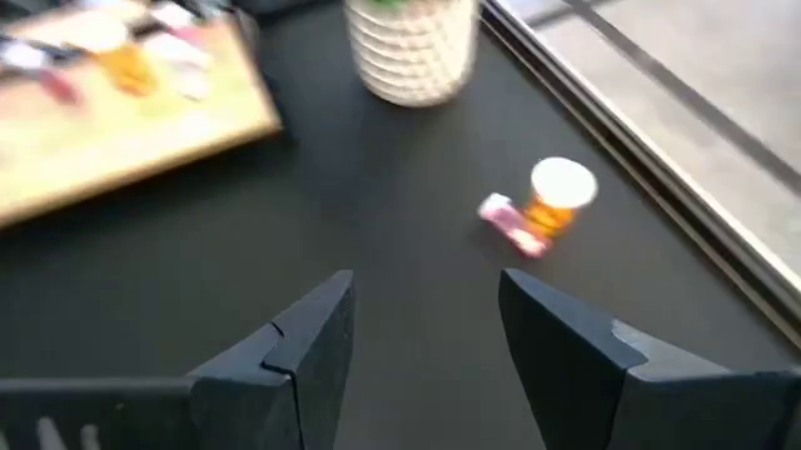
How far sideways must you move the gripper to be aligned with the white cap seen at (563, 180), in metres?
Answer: Right 0.126 m.
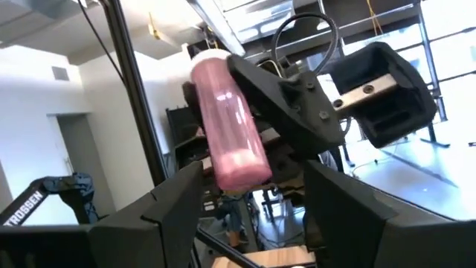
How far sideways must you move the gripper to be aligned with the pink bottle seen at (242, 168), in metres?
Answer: Left 0.008 m.
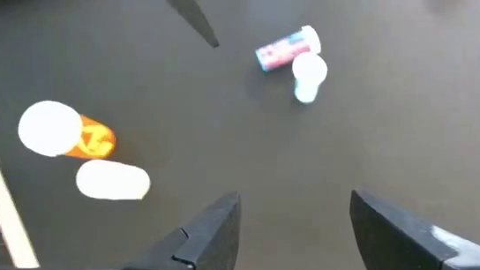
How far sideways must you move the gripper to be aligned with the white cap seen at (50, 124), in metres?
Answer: Left 0.201 m.
